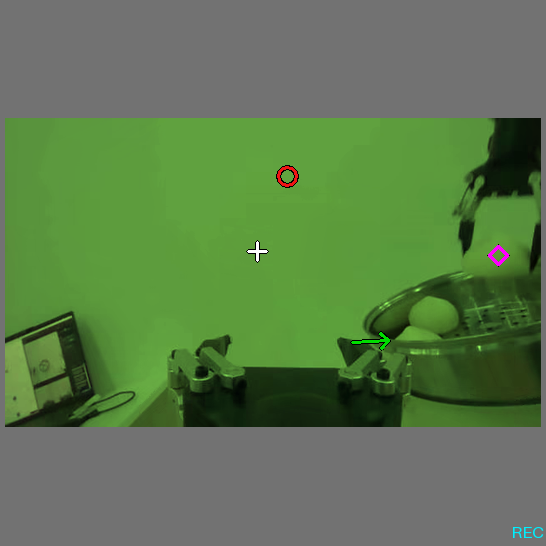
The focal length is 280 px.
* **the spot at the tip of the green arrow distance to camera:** 34.7 centimetres.
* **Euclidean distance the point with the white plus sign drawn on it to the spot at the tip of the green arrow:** 46.8 centimetres.
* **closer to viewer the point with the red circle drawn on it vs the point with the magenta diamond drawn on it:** The point with the magenta diamond drawn on it.
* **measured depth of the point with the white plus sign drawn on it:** 75.0 centimetres.
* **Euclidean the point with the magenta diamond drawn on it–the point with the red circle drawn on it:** 51.6 centimetres.
